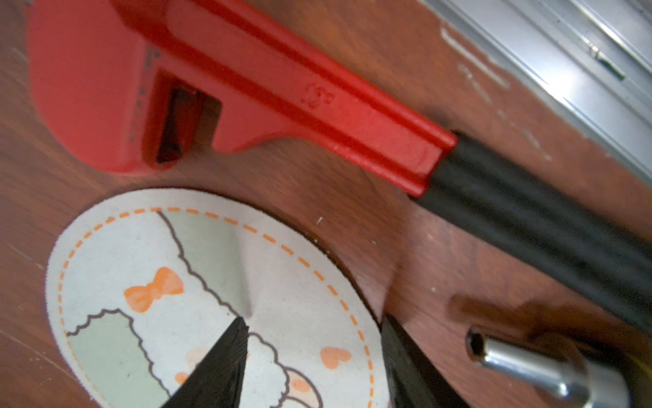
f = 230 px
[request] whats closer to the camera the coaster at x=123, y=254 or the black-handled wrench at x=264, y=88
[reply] the black-handled wrench
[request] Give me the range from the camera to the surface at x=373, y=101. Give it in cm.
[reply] 6.2 centimeters
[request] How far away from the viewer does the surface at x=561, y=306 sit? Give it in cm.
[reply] 8.1 centimeters
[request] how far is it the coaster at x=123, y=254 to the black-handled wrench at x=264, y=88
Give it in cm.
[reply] 9.5 centimeters
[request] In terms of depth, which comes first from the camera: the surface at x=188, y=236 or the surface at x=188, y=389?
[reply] the surface at x=188, y=389
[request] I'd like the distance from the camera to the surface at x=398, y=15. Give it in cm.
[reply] 6.2 centimeters
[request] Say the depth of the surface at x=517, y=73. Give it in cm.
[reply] 6.2 centimeters
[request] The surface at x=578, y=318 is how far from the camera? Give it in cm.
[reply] 8.1 centimeters
